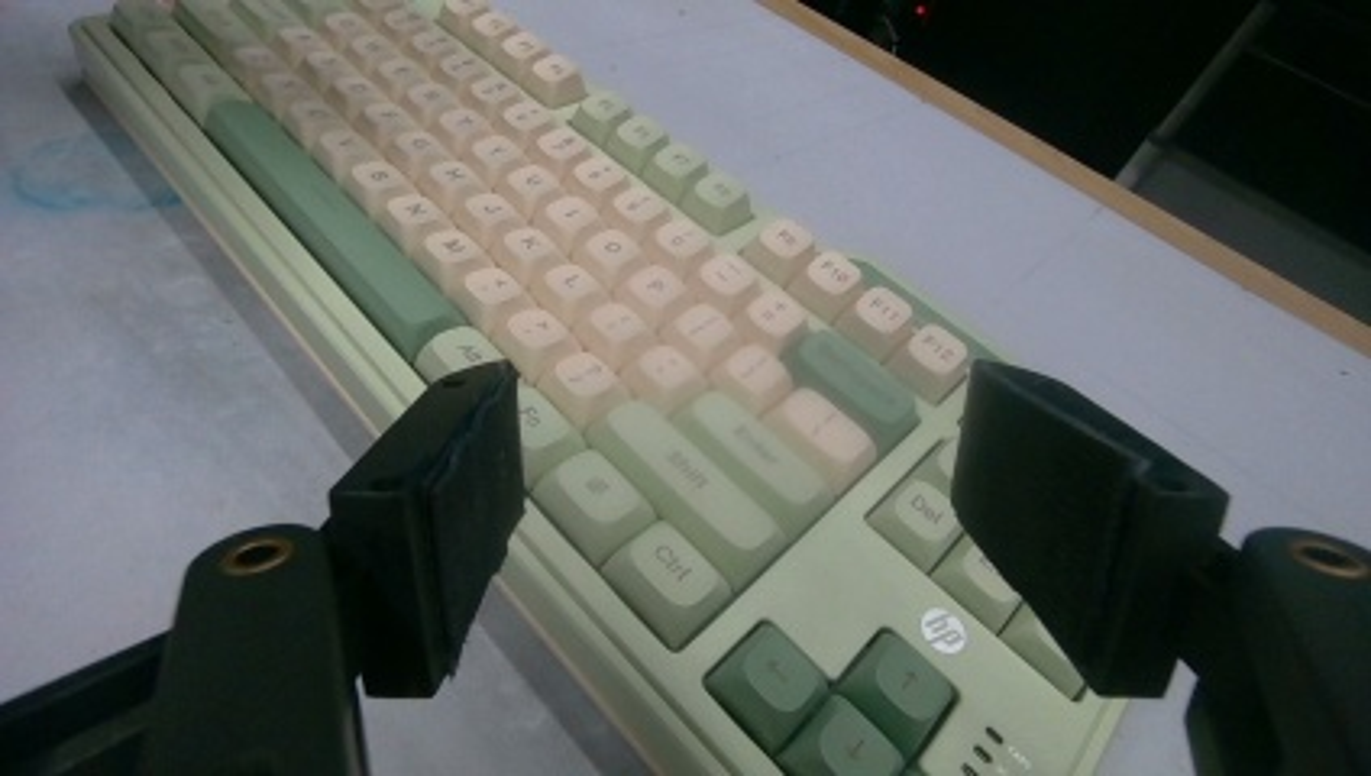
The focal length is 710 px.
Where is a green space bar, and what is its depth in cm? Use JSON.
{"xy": [383, 282], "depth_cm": 17.9}
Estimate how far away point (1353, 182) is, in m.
1.217
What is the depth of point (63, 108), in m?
0.239
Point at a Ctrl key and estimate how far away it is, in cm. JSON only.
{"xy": [664, 577], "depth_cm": 14.2}
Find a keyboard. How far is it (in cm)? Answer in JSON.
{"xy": [464, 218], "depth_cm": 20.5}
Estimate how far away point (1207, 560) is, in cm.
6.9
